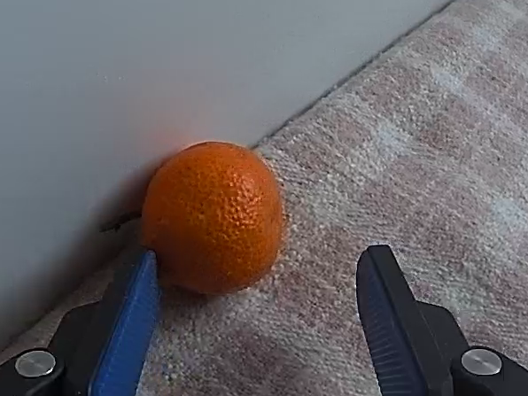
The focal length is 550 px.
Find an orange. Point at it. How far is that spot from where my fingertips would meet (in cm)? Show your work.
Where the fingertips would meet: at (257, 261), depth ≈ 13.1 cm
Orange: at (213, 212), depth ≈ 11.6 cm
Ahead = object depth − fingertip depth = 11.6 − 13.1 = -1.5 cm
Right of the fingertips ≈ -1.0 cm
Down from the fingertips ≈ -1.5 cm
Straight-line distance = √(ahead² + right² + down²) = √((-1.5)² + (-1.0)² + (-1.5)²) = 2.3 cm
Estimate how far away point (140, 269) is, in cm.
10.6
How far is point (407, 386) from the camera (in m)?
0.075
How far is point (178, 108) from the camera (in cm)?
12.0
